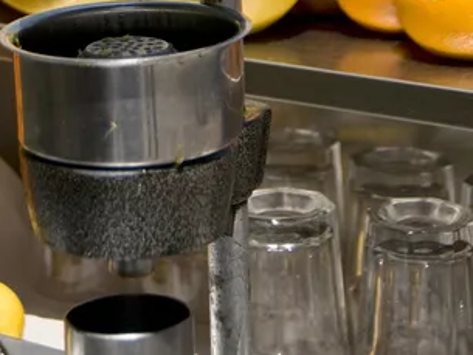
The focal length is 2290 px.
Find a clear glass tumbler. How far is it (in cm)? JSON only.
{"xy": [385, 186], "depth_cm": 142.0}
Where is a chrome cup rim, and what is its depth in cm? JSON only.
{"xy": [84, 10], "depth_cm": 108.4}
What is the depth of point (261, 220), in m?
1.346
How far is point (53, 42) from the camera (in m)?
1.072
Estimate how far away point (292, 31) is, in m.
1.364
